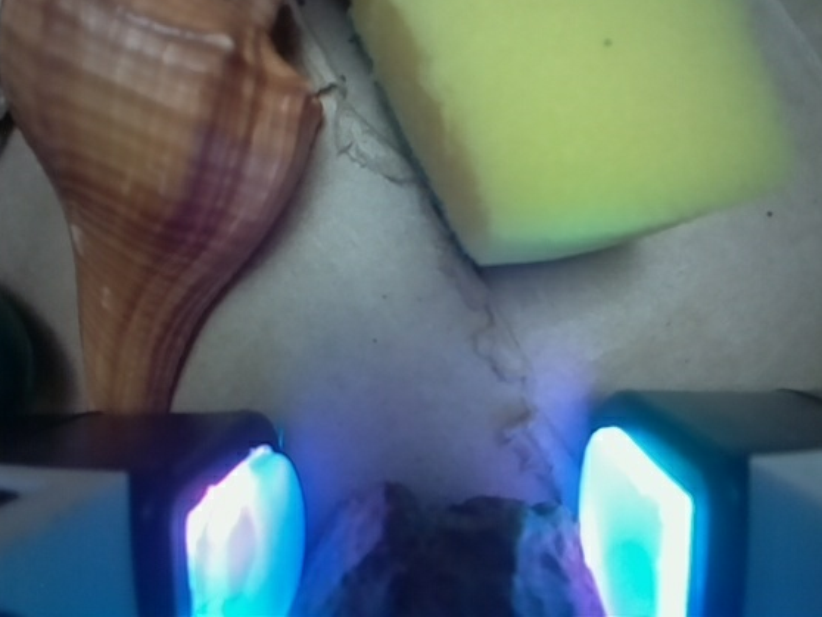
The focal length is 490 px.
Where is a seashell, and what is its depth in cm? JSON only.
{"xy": [149, 130], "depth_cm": 4.3}
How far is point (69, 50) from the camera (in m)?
0.040
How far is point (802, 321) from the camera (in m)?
0.064
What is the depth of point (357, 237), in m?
0.066
